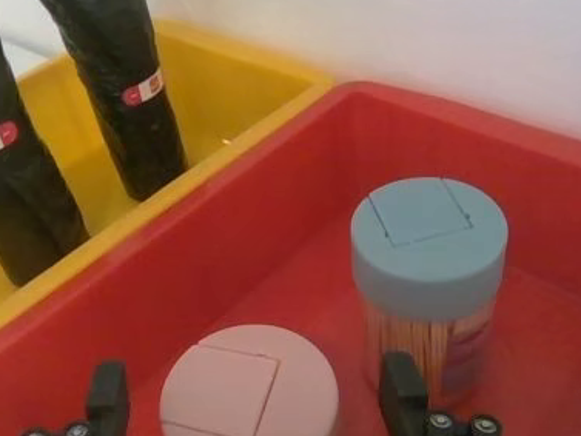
Which of the two, point column 302, row 20 or point column 165, row 264, is further from the camera?

Point column 302, row 20.

How far away from the viewer does point column 461, row 424 sit? (in metres)

0.150 m.

Given point column 145, row 401 and point column 91, row 74, return the one farther from the camera.

Point column 91, row 74.

point column 179, row 17 further than 0.2 m from cam

Yes.

For this image, determine the depth of point column 153, row 404. (in metres)

0.247 m.

What is the distance between point column 302, row 20 and point column 153, row 404, measured point to point? (in metres)

0.201 m.

Taking depth into account, what's the distance between point column 145, row 401 and point column 461, row 424? (in metres)

0.145 m.

